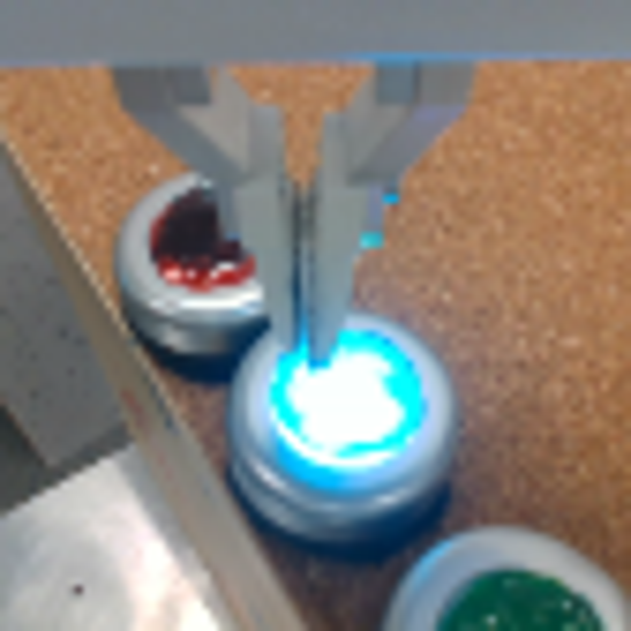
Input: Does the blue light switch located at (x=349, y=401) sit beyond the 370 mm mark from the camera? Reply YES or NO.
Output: NO
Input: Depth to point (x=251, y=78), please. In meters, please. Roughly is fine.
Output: around 0.36 m
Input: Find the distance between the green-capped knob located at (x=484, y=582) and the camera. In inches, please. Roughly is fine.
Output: around 8 in
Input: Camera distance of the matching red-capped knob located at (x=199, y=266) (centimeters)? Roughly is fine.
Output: around 25 cm
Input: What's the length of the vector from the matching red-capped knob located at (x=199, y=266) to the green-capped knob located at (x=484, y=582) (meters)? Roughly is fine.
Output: around 0.13 m
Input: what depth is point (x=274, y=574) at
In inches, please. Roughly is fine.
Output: around 9 in
